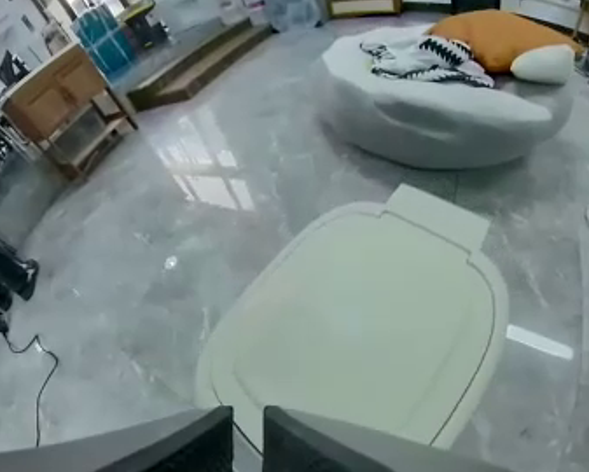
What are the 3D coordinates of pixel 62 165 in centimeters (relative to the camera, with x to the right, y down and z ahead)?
(-166.3, -60.0, 152.4)

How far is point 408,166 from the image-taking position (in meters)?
0.878

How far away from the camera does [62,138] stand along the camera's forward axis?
58.88 inches

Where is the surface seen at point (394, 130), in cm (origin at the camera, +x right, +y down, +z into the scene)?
(28.5, -30.4, 74.9)

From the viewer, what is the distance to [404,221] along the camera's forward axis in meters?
0.261

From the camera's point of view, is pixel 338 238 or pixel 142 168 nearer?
pixel 338 238

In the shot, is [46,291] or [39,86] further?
[39,86]

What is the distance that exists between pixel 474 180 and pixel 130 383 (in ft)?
4.010

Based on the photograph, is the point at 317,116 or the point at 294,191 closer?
the point at 294,191

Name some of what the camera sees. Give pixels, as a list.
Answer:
- bin [364,326]

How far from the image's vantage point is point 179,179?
115.5cm

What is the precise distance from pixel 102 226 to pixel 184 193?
491 mm

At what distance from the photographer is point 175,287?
77.9 cm

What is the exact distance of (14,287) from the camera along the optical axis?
95.9 centimetres

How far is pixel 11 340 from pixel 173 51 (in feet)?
9.194

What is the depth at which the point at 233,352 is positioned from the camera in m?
0.211

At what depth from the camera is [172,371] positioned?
607mm

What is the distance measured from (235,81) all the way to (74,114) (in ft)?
3.612
